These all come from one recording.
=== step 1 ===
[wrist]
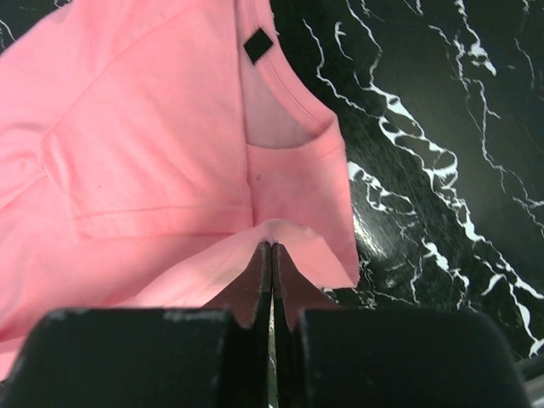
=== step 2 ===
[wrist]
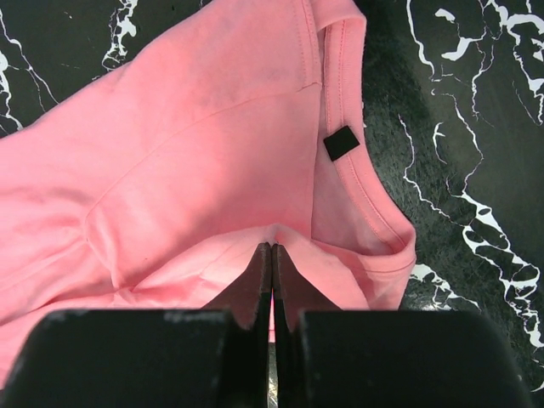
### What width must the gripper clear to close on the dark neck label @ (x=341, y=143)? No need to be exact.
0.02m

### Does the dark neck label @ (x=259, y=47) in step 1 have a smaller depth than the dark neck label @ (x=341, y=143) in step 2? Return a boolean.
false

